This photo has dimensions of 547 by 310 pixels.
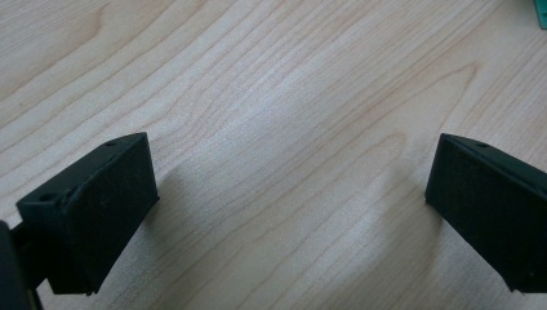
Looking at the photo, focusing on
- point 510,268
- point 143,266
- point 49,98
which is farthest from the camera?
point 49,98

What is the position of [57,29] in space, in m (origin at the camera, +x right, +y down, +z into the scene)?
(-0.094, -0.055, 0.121)

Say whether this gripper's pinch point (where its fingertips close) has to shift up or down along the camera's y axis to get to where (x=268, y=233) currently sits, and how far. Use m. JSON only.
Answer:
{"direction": "down", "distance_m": 0.030}

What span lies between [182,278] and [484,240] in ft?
0.271

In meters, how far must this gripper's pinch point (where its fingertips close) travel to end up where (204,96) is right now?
0.037

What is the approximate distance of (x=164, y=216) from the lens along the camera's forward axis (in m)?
0.092

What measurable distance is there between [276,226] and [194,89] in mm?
62

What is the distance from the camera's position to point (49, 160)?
0.099 meters

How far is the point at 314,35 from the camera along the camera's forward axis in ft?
0.399

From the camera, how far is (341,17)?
0.126 meters

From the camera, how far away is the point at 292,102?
0.109 meters

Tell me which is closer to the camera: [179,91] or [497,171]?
[497,171]

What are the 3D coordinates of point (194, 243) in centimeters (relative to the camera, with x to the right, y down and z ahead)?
(-2.5, 2.8, 8.9)

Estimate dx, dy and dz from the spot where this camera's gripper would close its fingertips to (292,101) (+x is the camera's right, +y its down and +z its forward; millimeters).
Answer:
(3, -16, 1)

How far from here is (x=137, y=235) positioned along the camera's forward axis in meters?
0.090

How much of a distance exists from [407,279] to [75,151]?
0.393 ft

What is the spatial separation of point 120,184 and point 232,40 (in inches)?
3.13

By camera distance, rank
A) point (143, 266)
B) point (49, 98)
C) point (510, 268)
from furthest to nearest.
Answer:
point (49, 98) > point (143, 266) > point (510, 268)

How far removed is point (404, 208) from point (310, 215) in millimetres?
32

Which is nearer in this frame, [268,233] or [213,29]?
[268,233]

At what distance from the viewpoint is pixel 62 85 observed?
0.110 meters

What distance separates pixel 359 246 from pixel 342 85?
61 mm

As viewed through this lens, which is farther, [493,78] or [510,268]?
[493,78]

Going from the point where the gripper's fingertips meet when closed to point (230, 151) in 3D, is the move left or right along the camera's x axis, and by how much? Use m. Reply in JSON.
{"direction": "left", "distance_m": 0.020}

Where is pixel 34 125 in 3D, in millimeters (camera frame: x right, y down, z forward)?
(-89, -11, 104)

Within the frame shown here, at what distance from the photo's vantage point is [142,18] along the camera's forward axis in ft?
0.407

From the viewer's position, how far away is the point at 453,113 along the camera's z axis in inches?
4.25
